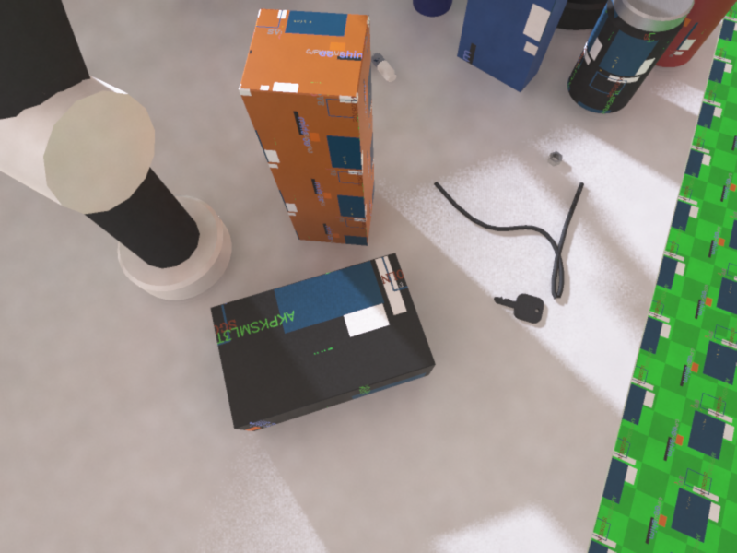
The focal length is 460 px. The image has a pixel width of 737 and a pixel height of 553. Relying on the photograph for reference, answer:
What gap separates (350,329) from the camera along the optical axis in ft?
1.234

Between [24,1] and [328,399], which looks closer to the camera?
[24,1]

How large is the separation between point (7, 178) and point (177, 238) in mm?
266

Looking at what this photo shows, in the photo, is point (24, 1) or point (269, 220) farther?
point (269, 220)

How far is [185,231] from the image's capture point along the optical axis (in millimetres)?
407

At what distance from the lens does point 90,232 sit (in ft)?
1.578

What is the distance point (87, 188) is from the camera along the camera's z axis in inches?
10.84

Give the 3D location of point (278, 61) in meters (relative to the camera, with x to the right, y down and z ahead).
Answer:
(-0.054, -0.130, 0.280)

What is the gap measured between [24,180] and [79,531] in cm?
29.6

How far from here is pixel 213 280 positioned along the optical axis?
1.468 ft

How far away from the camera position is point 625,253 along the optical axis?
0.457 m

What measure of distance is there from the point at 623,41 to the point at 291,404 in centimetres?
43.9

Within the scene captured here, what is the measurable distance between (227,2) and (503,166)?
1.352ft

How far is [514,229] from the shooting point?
465 millimetres

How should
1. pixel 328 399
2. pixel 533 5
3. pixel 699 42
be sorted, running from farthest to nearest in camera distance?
pixel 699 42 > pixel 533 5 > pixel 328 399

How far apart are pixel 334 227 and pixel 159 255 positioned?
156 mm

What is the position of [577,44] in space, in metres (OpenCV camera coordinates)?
(0.249, -0.277, 0.551)

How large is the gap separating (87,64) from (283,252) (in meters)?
0.360

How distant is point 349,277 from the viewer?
1.285 ft

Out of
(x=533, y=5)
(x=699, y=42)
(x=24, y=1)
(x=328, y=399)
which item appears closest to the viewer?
(x=24, y=1)

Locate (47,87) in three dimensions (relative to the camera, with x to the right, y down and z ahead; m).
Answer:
(-0.168, -0.099, 0.241)

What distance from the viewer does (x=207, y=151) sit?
51.2cm

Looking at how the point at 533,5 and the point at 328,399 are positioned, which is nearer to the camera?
the point at 328,399
